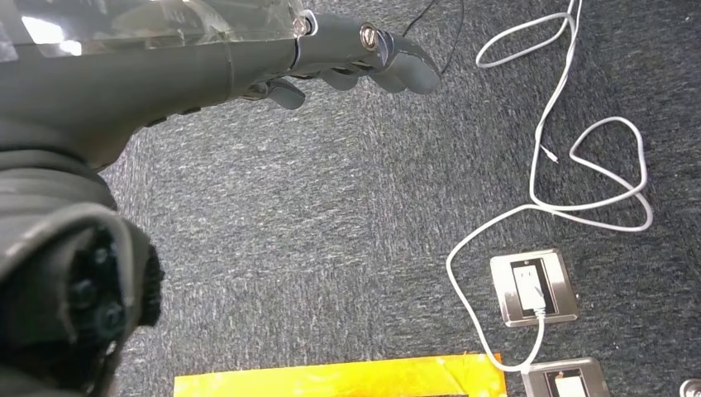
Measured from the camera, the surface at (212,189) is 85.6 cm away.
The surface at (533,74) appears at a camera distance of 74.7 cm.
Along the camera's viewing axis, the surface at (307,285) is 73.9 cm out.
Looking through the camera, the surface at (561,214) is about 66.0 cm away.
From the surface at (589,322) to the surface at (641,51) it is 56.0 cm.
